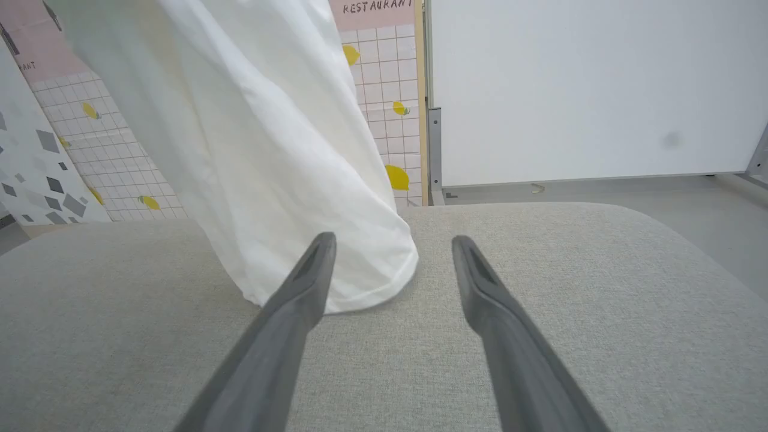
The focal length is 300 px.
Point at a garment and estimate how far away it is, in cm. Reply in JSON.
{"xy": [225, 74], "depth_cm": 16.4}
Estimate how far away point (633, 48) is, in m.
0.863
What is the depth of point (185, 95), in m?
0.182
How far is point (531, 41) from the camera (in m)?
0.882
